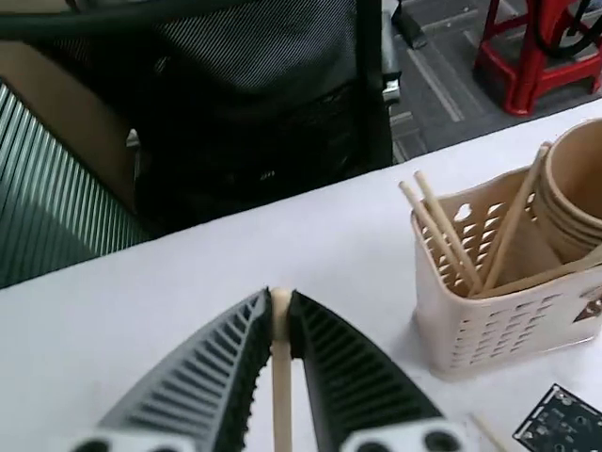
Q: what depth is point (18,337) at
A: About 46.1 cm.
Q: From where this photo was taken, how far away is the dark chair seen at (264,94)?
A: About 59.5 cm.
Q: Need the closer of point (220,353) and point (279,41) to the camera.
A: Point (220,353).
Q: From the camera's viewpoint, is point (439,183) closer in than point (70,104)? Yes or no?
A: Yes.
Q: So how far away from us is point (290,37) in this picture?
A: About 53.7 cm.
